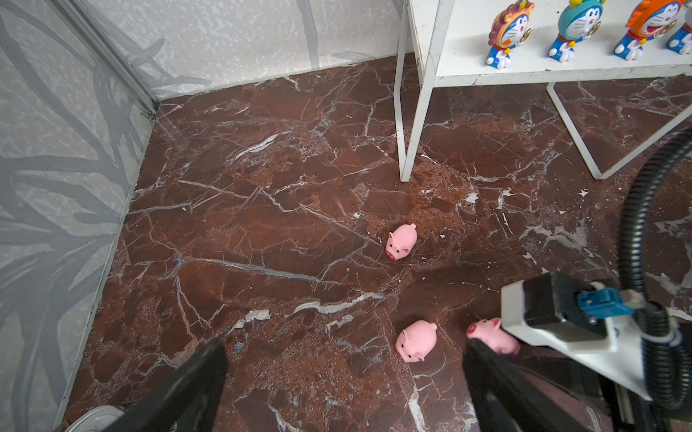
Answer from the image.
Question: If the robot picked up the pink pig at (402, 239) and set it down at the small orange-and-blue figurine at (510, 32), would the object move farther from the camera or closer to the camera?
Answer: closer

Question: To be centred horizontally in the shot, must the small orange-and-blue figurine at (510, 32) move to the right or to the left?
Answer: left

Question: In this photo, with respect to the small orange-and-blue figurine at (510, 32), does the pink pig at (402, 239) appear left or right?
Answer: left

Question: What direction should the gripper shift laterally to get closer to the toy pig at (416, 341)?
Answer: right

